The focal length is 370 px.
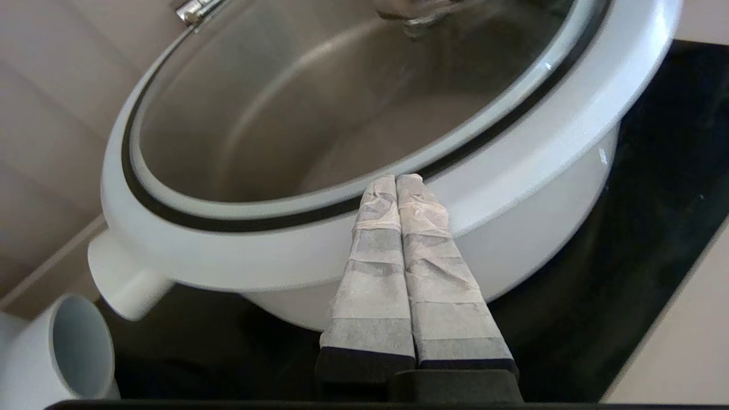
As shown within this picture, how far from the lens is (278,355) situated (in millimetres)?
237

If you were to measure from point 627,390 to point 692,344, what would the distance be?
3.7cm

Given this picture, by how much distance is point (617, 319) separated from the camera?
0.181m

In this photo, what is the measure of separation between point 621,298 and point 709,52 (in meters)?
0.195

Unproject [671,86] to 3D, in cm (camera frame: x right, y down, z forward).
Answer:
(20.2, -8.1, 24.4)

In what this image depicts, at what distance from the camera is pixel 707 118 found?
0.737 ft

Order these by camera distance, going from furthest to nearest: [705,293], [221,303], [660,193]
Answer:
1. [221,303]
2. [660,193]
3. [705,293]

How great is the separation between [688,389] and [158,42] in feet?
1.578

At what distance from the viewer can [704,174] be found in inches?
8.16

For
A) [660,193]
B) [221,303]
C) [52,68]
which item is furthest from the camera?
[52,68]

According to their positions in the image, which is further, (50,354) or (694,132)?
(694,132)

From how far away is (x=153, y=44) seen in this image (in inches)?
14.61

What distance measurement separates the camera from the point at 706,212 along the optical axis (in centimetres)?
19.6

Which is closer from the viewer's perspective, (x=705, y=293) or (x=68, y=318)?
(x=705, y=293)

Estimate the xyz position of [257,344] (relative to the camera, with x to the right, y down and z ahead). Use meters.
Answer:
(-0.073, 0.090, 0.246)

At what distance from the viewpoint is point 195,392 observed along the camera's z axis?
9.63 inches

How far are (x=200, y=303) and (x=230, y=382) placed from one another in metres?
0.073

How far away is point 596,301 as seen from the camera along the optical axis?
18.9 centimetres

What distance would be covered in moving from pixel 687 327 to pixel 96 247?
320 millimetres

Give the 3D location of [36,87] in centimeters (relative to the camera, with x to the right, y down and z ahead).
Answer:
(-29.9, -11.0, 33.1)

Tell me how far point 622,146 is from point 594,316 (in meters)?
0.115

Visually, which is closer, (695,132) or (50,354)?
(50,354)

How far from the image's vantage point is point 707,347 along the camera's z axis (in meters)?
0.167
